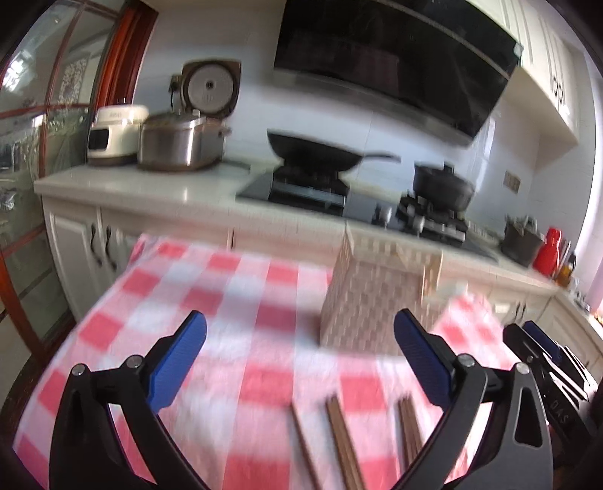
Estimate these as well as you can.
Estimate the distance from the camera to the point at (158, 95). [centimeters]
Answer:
76.5 cm.
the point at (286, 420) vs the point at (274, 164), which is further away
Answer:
The point at (274, 164).
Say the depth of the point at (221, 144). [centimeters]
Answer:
71.7 cm.
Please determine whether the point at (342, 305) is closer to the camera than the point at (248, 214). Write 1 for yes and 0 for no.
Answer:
1
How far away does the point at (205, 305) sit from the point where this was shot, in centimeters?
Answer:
30.6 cm.
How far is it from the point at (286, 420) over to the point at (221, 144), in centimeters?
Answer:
79.4 cm.
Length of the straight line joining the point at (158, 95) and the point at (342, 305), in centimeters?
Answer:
117.7 cm.
